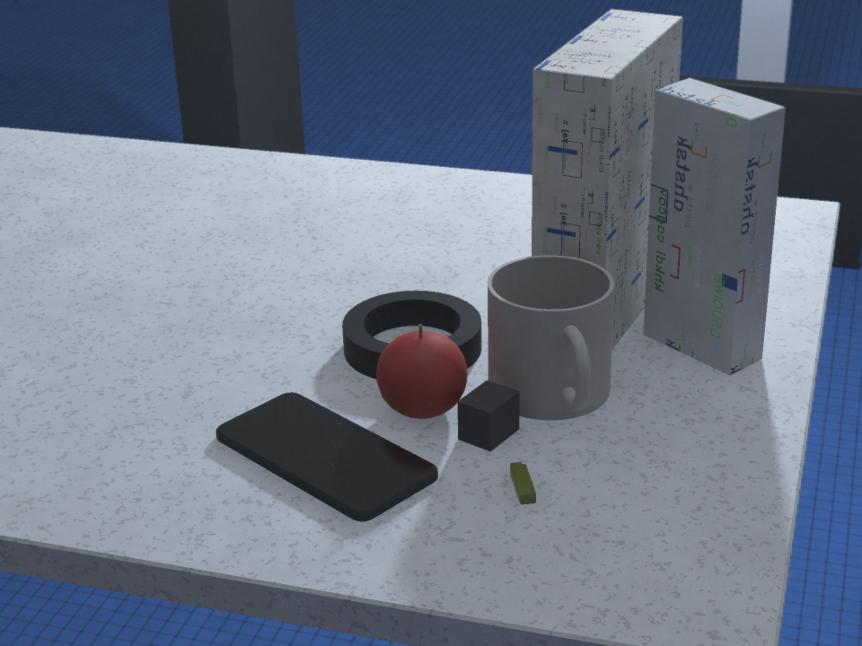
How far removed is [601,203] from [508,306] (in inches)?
4.31

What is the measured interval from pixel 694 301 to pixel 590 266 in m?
0.090

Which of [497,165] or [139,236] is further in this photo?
[497,165]

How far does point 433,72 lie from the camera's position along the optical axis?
446.4cm

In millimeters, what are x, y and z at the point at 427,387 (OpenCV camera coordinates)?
(-2, 45, 1027)

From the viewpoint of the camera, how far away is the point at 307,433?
3.387 ft

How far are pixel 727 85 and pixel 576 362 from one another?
222.2 centimetres

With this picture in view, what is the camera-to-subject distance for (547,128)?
106.0cm

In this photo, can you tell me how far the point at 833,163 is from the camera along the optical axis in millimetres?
3107

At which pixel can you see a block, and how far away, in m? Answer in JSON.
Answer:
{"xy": [488, 415], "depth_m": 1.009}

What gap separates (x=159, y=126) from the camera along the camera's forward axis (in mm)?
4106

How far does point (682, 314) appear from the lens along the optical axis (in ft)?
3.683

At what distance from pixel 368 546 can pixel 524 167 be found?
2.906 meters

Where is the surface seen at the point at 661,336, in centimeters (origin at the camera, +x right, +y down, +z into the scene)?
(17.9, 1.1, 114.9)

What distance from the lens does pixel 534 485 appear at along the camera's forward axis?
0.983 metres

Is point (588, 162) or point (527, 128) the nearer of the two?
point (588, 162)

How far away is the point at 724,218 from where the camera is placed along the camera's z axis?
1058 mm

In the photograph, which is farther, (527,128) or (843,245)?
(527,128)

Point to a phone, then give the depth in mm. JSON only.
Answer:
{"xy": [328, 456], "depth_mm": 1006}
